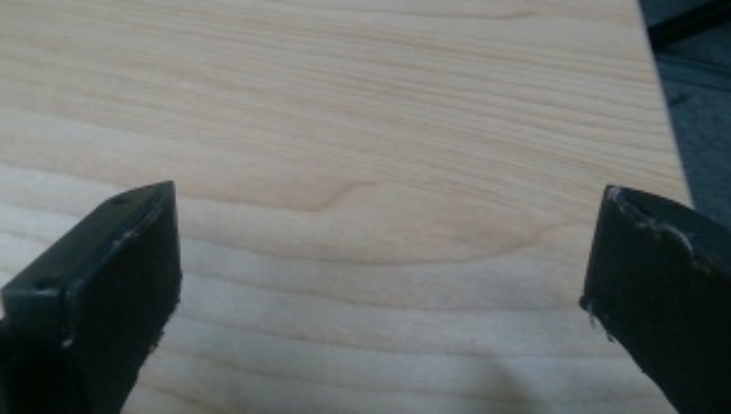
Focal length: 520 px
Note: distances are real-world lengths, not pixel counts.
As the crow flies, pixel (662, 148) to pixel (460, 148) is 0.064 m.
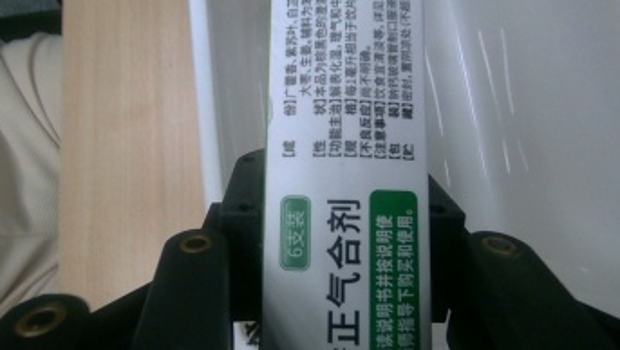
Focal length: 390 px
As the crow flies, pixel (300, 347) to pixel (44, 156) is 0.349 m.
